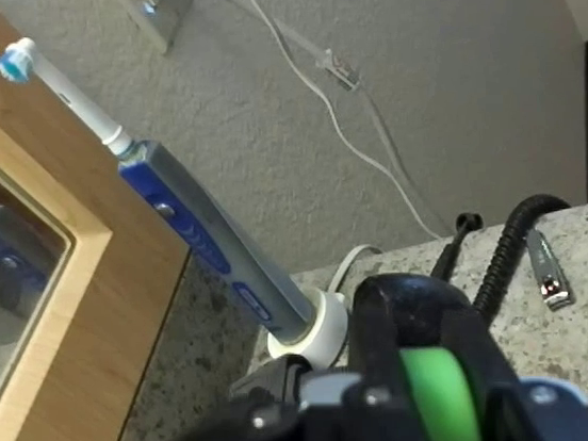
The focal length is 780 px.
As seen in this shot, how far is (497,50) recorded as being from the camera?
1.273 meters

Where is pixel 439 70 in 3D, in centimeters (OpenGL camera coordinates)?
(18.4, 18.9, -101.9)

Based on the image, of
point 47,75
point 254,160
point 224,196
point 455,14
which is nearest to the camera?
point 47,75

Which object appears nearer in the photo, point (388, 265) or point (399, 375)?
point (399, 375)

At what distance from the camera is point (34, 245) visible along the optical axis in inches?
17.76

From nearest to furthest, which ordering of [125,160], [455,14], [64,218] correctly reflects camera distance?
[125,160]
[64,218]
[455,14]

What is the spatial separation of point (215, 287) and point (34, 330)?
0.440ft

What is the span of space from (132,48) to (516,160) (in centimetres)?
84.5

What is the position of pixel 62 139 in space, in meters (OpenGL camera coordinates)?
(-0.123, 0.043, -0.415)

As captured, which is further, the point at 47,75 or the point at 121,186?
the point at 121,186

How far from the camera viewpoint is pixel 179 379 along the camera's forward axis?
0.452 meters

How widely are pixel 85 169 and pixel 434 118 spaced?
0.625 meters

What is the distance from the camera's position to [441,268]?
0.465m

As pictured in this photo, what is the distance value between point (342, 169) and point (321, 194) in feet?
0.178

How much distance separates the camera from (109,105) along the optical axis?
1.590 feet

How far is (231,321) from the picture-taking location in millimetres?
506

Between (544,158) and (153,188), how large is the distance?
1.113m

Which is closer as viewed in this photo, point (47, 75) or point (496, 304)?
point (47, 75)

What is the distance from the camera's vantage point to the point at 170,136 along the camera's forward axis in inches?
20.75

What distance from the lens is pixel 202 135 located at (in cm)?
55.6

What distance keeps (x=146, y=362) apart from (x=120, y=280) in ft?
0.161

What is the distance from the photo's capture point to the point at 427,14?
3.343ft

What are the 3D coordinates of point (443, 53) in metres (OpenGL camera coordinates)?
(0.193, 0.215, -1.039)
